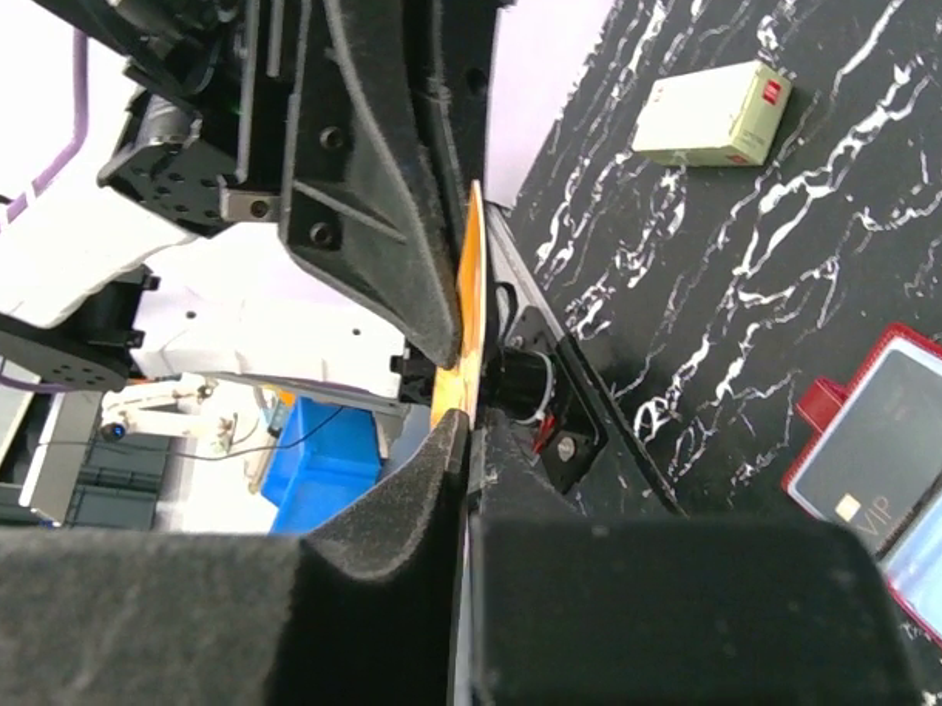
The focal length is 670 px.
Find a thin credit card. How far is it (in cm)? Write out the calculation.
Pixel: (911, 424)
Opposite edges: (842, 413), (940, 487)
Size in the image = sqrt((940 - 842)^2 + (487 - 413)^2) = 123 px
Physical size ≈ 5.4 cm
Distance from the camera = focal length * physical size / size in the image = 670 * 5.4 / 123 = 29.4 cm
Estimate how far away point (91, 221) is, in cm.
34.8
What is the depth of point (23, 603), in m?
0.031
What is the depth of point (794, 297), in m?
0.390
